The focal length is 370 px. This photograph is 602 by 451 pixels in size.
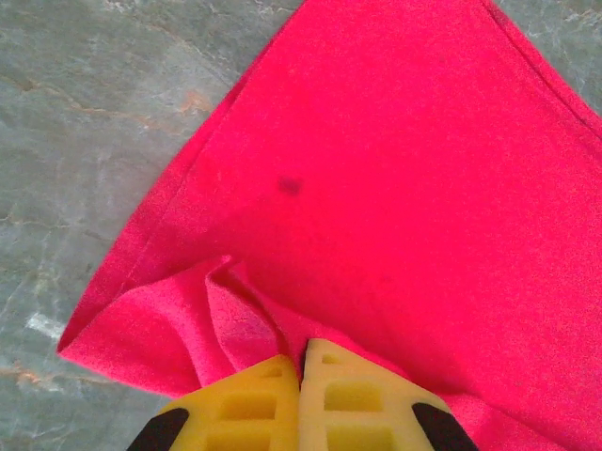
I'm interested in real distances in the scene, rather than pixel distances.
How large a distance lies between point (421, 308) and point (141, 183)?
0.167m

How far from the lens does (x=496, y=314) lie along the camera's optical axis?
22.9cm

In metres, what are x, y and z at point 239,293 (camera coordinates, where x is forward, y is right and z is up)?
(0.161, -0.025, -0.029)

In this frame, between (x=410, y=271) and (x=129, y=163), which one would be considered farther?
(x=410, y=271)

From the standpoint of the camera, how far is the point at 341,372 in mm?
76

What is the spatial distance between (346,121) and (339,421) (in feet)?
0.521

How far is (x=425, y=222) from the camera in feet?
0.691

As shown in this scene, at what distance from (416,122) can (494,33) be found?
0.230ft

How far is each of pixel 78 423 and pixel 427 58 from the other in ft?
0.850

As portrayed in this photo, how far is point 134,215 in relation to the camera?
17.2cm

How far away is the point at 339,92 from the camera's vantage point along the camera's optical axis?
7.47 inches

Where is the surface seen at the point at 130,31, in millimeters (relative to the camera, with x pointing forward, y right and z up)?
(163, -74, 87)

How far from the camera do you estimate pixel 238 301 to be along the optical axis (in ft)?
0.518

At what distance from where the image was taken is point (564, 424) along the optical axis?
0.251m

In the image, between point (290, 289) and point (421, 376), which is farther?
point (421, 376)

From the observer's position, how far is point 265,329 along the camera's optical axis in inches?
6.20

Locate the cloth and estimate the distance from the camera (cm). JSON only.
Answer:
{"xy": [395, 188], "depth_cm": 20.4}
